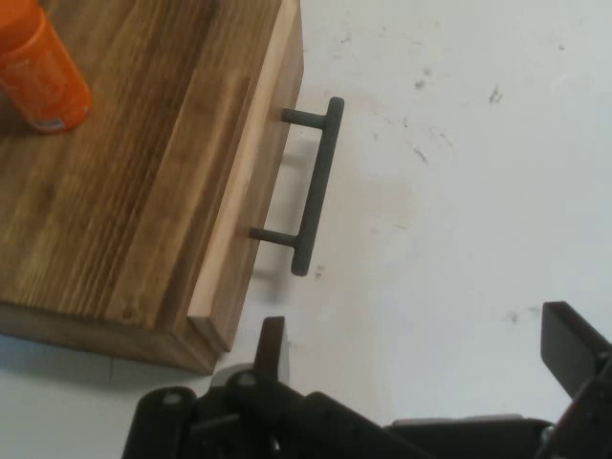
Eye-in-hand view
How far away does the point at x=296, y=59 sit from the point where this was shot? (in millimeters)
583
Measure the straight-line distance from the point at x=296, y=59 to the point at x=526, y=244. (in millimeters)
288
How far apart, point to point, are the point at x=558, y=289 and the point at x=184, y=229? (in millimeters)
343
